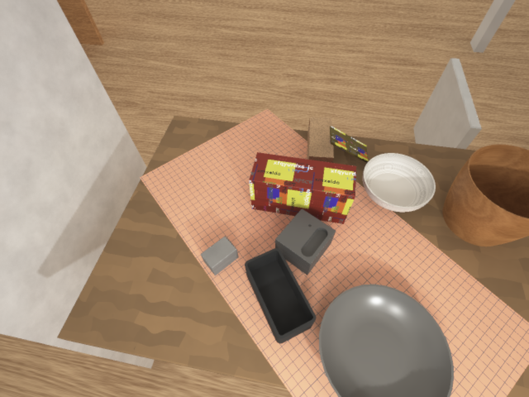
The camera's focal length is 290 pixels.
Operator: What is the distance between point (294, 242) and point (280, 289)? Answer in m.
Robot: 0.079
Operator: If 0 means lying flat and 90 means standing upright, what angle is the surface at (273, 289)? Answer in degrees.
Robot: 0
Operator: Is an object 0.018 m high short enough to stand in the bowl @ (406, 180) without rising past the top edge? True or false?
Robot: true
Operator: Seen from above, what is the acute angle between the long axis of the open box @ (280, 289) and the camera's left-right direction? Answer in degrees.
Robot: 65
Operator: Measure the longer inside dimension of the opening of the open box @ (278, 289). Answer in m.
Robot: 0.113
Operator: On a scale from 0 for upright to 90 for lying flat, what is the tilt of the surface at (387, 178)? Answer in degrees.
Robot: 90
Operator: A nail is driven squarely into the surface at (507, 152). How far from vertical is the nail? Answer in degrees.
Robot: 88
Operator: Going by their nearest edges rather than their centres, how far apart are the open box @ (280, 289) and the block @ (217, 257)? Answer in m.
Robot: 0.030
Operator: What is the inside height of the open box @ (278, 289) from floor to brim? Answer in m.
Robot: 0.041
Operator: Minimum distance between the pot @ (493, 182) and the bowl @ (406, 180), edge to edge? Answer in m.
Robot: 0.021
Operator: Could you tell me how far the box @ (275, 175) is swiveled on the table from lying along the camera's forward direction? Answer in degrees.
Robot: 77
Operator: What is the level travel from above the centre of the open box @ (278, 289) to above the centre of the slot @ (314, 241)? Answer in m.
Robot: 0.094
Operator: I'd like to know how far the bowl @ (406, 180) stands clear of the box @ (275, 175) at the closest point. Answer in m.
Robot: 0.029
